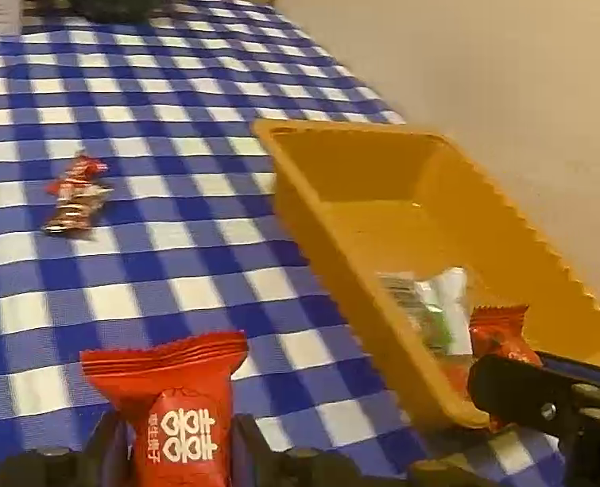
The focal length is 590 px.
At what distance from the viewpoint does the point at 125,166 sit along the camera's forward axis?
1.513 ft

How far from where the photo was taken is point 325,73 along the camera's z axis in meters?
0.74

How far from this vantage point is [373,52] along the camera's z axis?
738 mm

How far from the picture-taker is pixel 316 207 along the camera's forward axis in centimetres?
38.2

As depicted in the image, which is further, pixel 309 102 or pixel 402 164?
pixel 309 102

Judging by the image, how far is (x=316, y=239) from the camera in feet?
1.35

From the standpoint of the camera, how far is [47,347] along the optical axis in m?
0.31

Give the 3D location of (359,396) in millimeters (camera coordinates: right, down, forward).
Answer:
(39, 94, 361)

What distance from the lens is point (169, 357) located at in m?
0.15

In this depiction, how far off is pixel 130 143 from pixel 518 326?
1.235ft

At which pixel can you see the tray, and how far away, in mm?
(539,241), 467 mm

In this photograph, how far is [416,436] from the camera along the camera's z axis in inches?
13.84

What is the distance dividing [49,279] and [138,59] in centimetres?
35.2

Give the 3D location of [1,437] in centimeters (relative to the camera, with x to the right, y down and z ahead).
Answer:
(-14.6, 9.7, 25.8)

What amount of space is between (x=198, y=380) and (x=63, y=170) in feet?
1.10

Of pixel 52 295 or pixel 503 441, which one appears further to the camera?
pixel 503 441

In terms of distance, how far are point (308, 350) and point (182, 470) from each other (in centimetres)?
24.7

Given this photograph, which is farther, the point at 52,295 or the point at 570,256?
the point at 570,256
